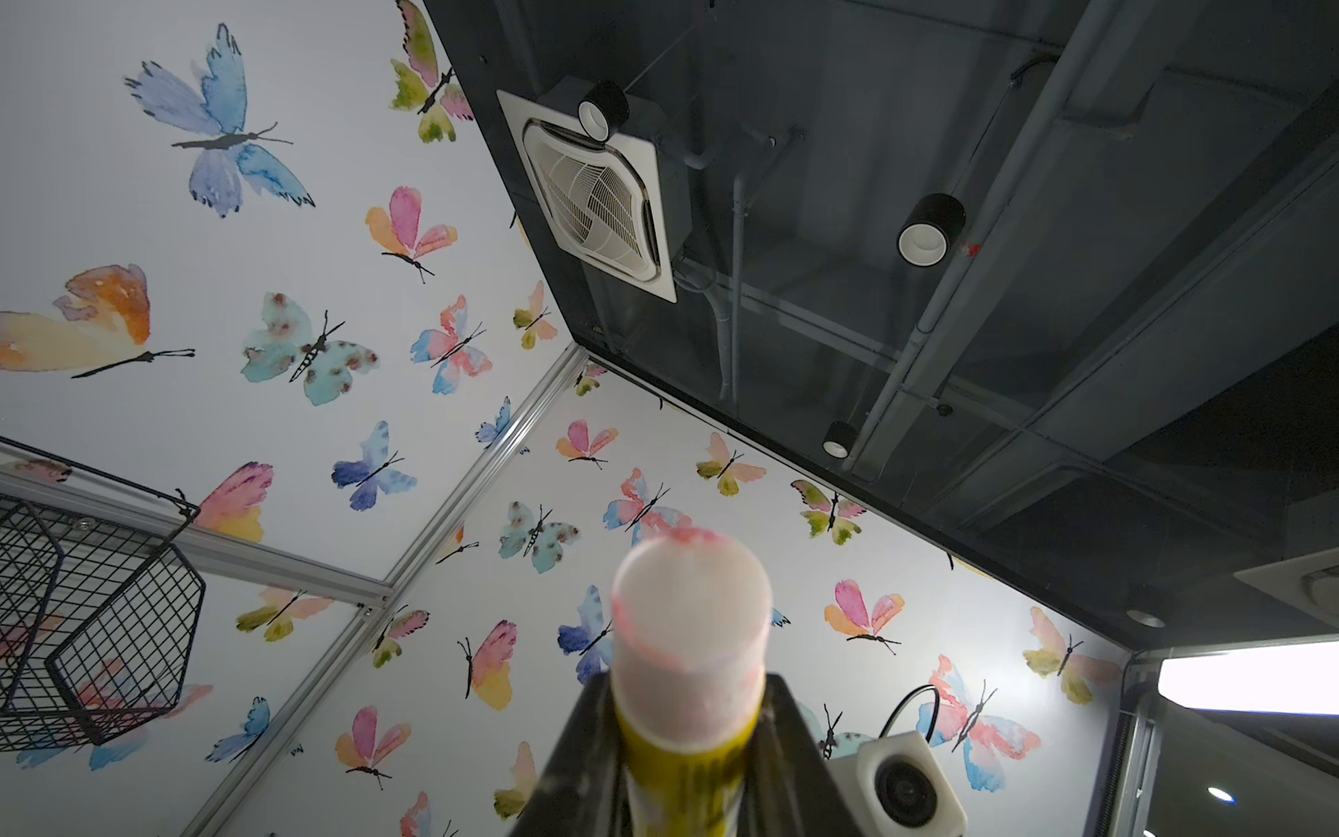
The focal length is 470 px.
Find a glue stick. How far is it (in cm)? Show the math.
Position in the image: (699, 559)
Opposite edges: (611, 681), (764, 685)
Span in the image = √((764 - 611)² + (685 - 681)²) = 153 px
Real span ≈ 2.1 cm
Depth = focal length · real span / span in the image = 470 · 2.1 / 153 = 6.5 cm
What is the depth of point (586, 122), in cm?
177.9
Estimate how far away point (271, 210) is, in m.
0.46
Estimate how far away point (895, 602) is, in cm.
71.1
